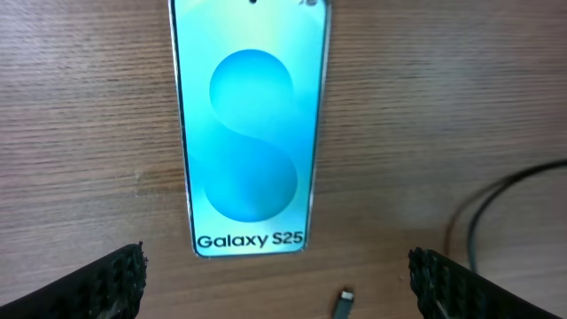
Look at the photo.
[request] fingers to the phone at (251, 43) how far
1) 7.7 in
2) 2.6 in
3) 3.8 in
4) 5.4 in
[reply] 3
